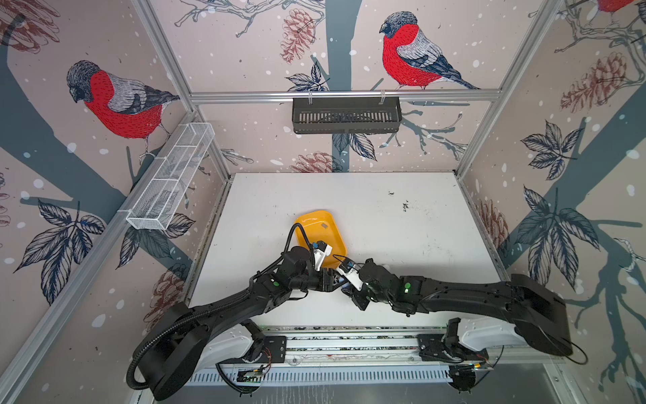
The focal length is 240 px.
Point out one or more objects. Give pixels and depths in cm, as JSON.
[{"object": "aluminium frame corner post", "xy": [159, 38], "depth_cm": 77.7}, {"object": "white wire mesh basket", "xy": [155, 202], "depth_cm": 72.6}, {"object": "aluminium top crossbar", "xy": [184, 96], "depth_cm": 92.6}, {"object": "black hanging wire basket", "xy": [345, 115], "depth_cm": 105.8}]
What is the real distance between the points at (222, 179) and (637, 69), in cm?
142.6
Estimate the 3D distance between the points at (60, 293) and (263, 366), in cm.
51.8
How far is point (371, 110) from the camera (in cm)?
96.5
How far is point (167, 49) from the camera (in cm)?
80.5
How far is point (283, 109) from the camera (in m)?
1.020
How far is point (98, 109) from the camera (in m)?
0.607
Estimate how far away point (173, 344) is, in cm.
44.6
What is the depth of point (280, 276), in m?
0.660
